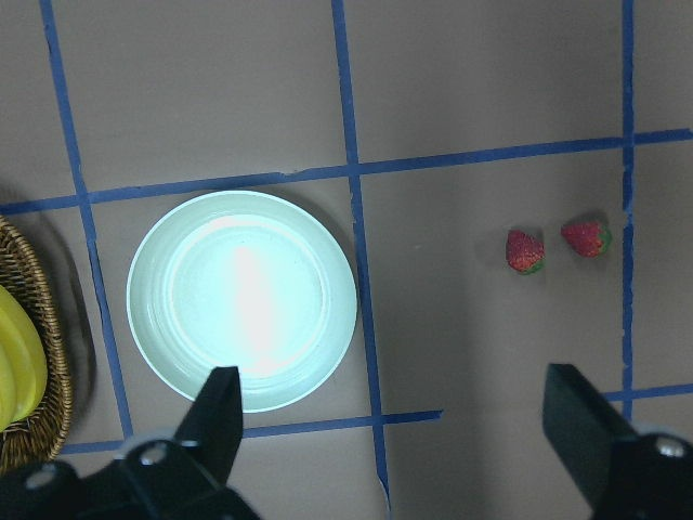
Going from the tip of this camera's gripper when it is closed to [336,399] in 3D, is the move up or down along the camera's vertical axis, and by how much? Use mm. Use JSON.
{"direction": "down", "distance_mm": 95}

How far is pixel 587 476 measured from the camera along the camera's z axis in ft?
0.392

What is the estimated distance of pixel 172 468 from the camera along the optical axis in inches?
3.82

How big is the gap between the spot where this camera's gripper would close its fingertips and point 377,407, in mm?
339

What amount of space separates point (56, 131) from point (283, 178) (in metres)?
0.197

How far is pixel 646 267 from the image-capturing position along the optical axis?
459 millimetres

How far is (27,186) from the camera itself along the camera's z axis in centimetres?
44.0

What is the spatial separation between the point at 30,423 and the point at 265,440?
216 millimetres

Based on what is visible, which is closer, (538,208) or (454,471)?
(538,208)

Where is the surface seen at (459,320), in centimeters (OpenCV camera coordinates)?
(9.6, 5.7, 46.6)

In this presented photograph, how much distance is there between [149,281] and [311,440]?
21.2cm

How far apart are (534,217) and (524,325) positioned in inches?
3.95

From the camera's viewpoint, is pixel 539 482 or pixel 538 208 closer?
pixel 538 208

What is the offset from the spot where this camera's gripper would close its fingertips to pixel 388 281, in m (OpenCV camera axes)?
(0.018, -0.018, 0.300)

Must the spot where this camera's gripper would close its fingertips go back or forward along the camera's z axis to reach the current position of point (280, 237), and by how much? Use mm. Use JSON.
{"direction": "forward", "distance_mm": 281}

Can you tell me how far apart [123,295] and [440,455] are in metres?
0.334

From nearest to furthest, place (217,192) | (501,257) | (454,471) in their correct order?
(217,192)
(501,257)
(454,471)

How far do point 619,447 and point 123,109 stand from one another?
0.441 m

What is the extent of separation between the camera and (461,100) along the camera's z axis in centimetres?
43.0

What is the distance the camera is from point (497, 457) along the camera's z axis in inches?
19.42

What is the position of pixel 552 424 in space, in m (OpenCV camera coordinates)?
(0.055, 0.046, 0.140)

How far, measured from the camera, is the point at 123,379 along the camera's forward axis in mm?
474

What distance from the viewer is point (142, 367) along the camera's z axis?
0.472 metres

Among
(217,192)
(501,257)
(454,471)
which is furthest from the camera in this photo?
(454,471)

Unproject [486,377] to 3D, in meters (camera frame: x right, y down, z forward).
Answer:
(0.124, 0.113, 0.477)

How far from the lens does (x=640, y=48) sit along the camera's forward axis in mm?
423

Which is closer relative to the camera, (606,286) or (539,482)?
(606,286)
